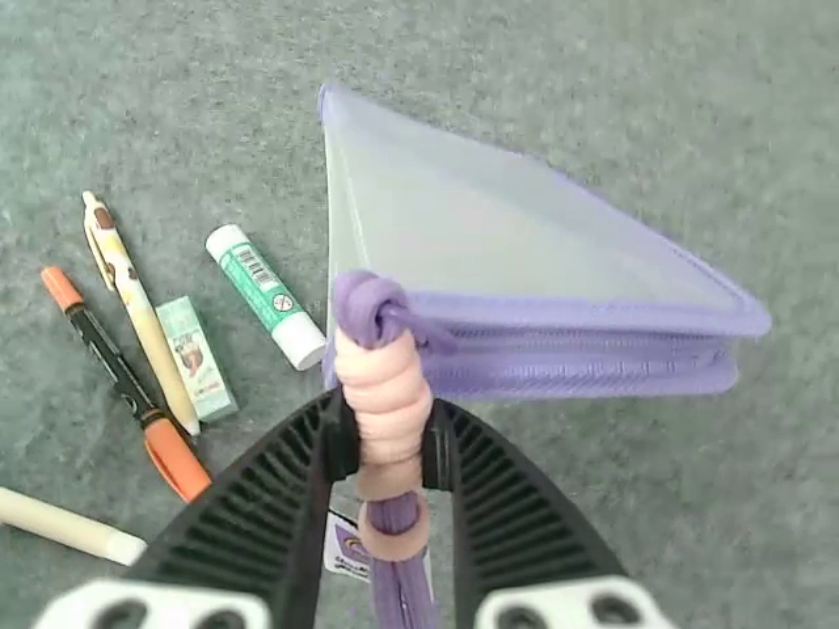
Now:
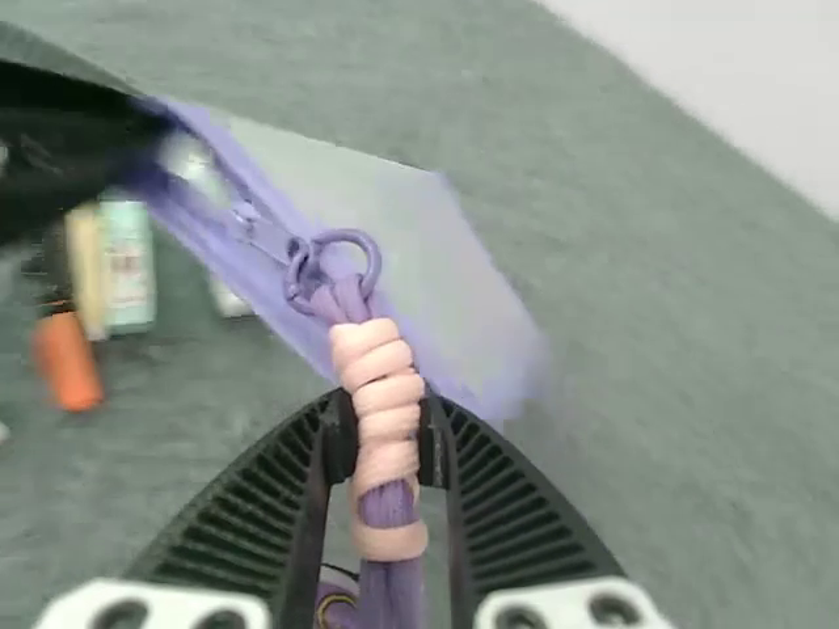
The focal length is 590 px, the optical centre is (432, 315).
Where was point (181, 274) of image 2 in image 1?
[249, 346]
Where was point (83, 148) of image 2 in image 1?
moved
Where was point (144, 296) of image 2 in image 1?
[221, 380]
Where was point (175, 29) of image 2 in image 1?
[169, 118]
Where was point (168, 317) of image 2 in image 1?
[252, 393]
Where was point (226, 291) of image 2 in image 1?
[291, 348]
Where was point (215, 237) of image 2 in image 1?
moved
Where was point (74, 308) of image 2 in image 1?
[167, 412]
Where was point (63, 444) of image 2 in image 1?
hidden
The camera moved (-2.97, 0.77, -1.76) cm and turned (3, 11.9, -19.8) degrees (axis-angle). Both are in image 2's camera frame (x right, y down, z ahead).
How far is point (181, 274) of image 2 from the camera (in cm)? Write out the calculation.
Match in image 1: (249, 346)
Lens distortion: small
With the camera's turn undone = (249, 346) rotated by (-3, -11.9, 19.8) degrees = (100, 288)
Disparity in x = 100 - 181 = -81 px
Pixels from centre = 100 - 432 = -332 px
Depth = (focal length * move right - pixels from centre * move ahead) / disparity = (590 * (-2.97) - (-332) * (-1.76)) / (-81) = (-1752.3 - 584.32) / (-81) = -2336.62 / (-81) = 28.8 cm
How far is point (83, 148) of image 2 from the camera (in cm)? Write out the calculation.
Match in image 1: it moved, so can't triangulate
Depth by eye: about 14.7 cm
